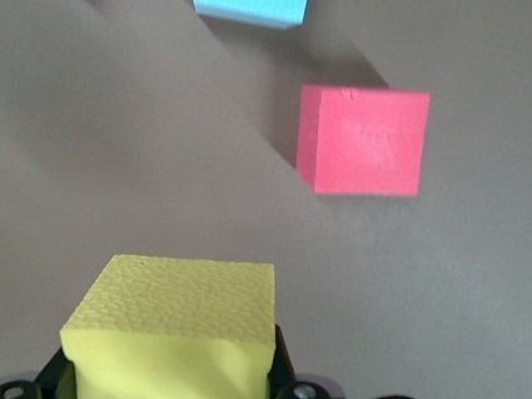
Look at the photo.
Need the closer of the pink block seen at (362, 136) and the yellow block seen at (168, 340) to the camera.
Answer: The yellow block.
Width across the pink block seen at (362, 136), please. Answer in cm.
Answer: Around 7.3cm.
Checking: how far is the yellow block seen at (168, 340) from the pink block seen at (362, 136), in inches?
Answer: Around 7.5in.
